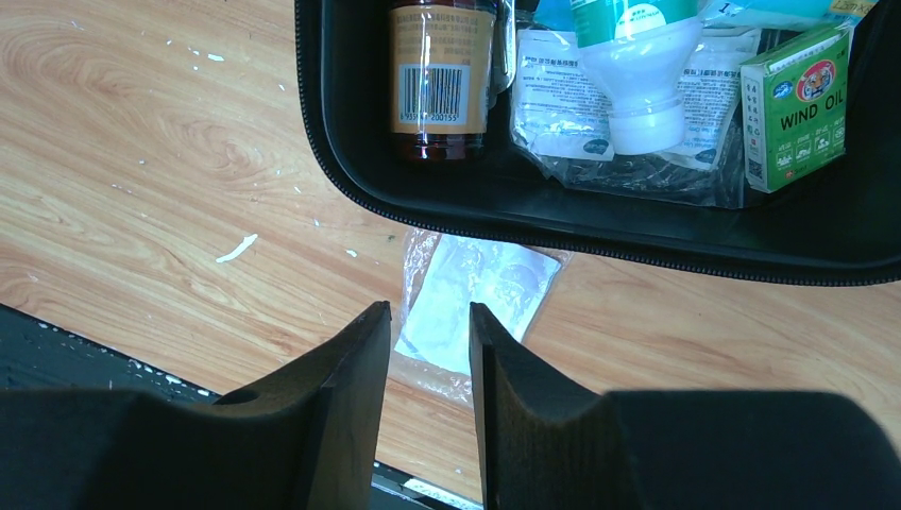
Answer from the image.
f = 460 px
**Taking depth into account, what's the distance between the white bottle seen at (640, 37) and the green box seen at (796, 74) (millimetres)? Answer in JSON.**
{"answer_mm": 65}

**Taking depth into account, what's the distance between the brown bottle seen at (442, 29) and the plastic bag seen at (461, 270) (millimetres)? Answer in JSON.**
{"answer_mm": 124}

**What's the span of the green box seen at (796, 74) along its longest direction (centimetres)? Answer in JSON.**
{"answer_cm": 5.8}

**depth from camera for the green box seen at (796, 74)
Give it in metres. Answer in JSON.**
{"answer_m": 0.170}

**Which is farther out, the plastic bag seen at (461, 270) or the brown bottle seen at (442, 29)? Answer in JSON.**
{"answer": "plastic bag"}

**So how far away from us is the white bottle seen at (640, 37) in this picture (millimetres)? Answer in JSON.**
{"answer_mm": 159}

